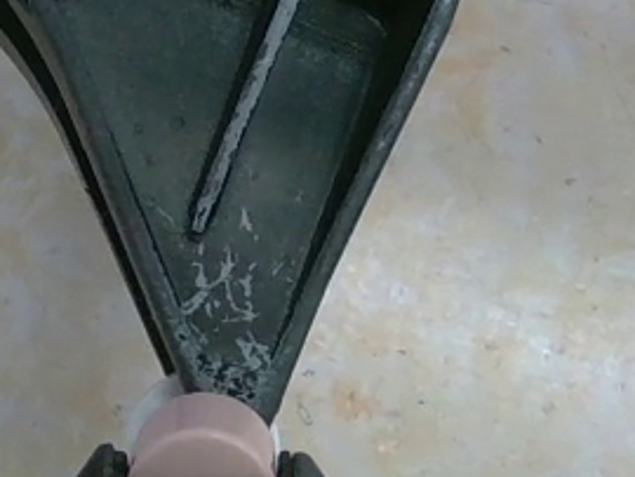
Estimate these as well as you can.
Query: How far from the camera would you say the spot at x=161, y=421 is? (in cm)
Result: ~12.8 cm
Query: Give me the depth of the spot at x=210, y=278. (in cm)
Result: ~14.8 cm
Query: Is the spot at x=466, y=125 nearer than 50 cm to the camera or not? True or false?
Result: True
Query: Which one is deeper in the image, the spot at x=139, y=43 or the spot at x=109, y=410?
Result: The spot at x=109, y=410
